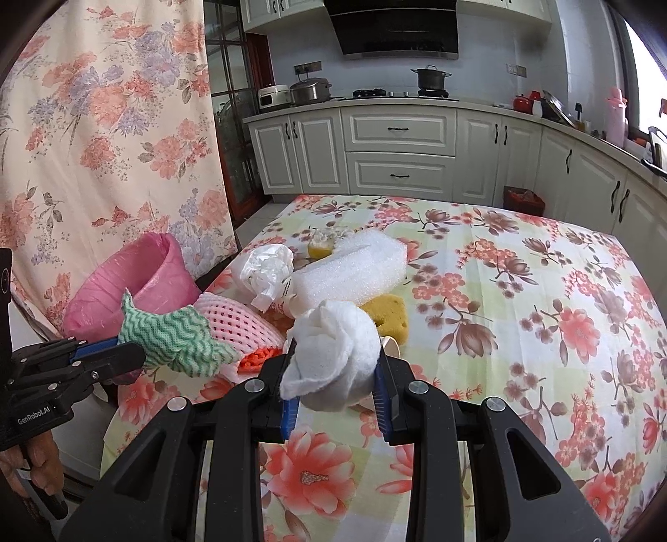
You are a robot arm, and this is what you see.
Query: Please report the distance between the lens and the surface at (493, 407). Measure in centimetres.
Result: 6.3 centimetres.
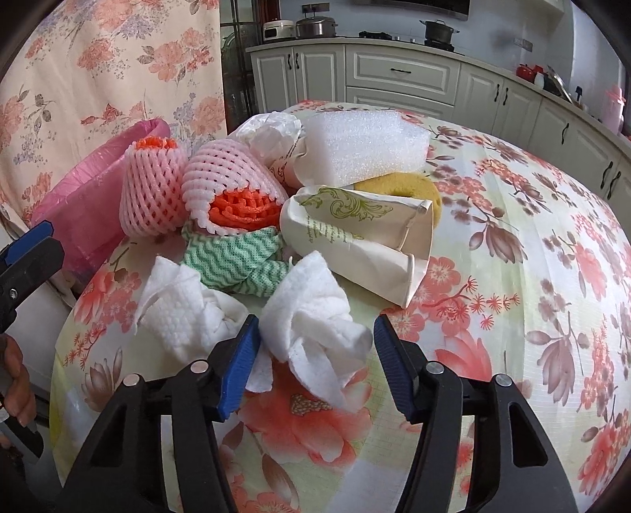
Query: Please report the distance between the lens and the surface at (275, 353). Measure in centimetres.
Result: 10.2 centimetres.
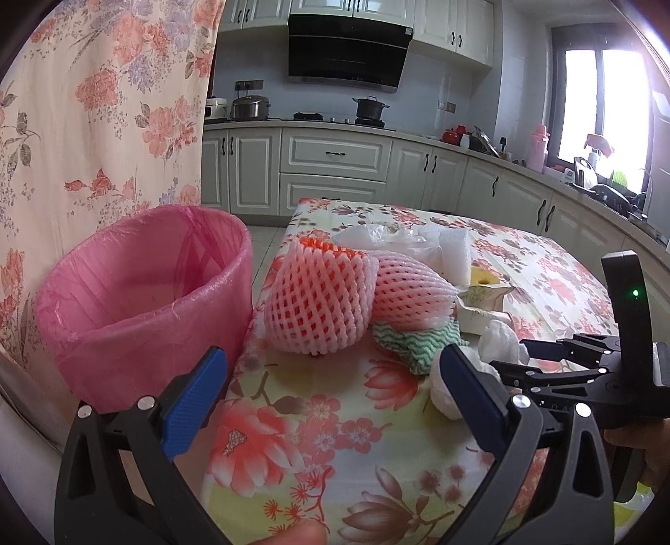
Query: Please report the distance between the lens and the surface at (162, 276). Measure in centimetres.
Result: 31.0 centimetres.
